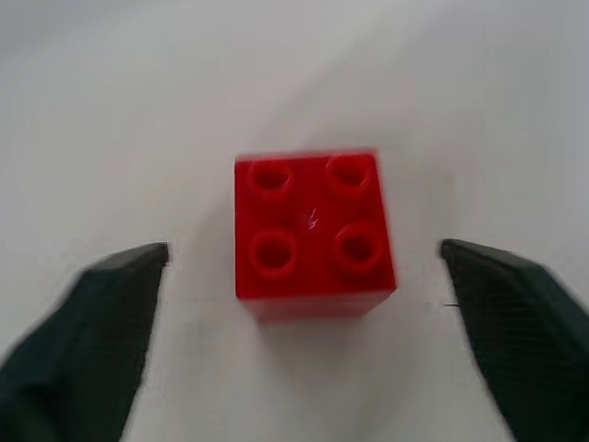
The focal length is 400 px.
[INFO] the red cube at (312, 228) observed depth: 9.1 centimetres.
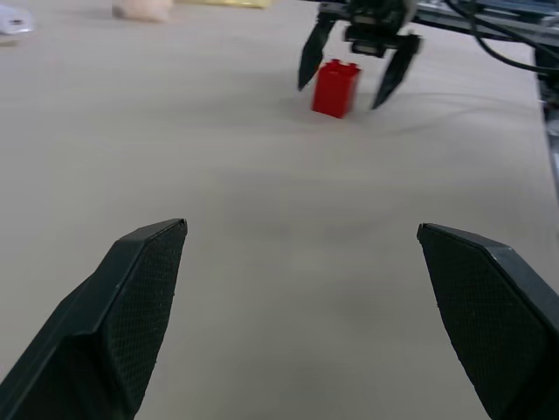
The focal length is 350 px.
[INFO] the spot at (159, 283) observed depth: 7.9 centimetres.
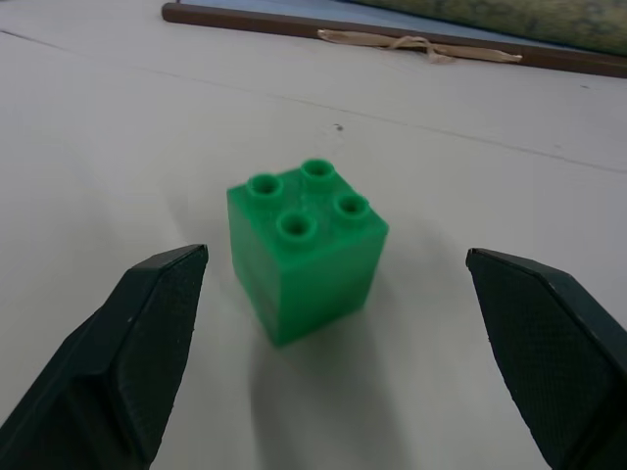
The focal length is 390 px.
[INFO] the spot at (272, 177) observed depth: 10.7 centimetres.
